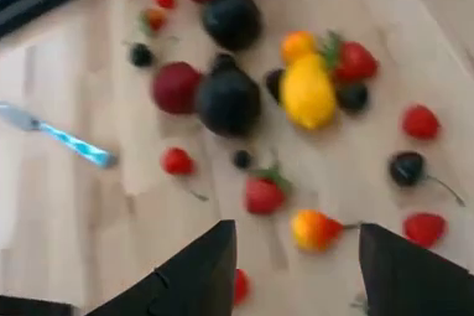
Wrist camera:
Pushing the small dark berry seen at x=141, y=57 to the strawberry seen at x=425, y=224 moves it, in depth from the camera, closer
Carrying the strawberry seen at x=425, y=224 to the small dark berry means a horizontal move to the left in the frame.
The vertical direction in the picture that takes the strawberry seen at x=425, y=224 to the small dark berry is up.
